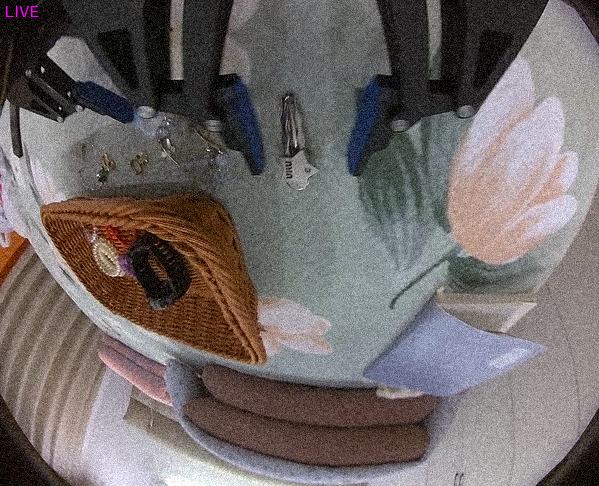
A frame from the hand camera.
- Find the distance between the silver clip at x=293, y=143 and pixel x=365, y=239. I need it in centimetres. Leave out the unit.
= 8.3
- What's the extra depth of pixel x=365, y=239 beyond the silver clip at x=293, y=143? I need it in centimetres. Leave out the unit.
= 3.8
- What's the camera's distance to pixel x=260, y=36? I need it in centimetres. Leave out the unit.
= 8.8
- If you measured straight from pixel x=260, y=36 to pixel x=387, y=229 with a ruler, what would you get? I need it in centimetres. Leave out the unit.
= 14.5
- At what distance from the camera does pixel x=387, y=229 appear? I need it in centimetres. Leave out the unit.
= 15.3
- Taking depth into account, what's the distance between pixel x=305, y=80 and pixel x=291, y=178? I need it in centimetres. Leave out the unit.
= 6.0
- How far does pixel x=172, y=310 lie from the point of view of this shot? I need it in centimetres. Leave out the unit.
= 23.4
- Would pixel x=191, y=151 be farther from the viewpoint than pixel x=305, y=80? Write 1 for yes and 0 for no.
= 1
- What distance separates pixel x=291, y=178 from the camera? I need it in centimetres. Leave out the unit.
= 13.8
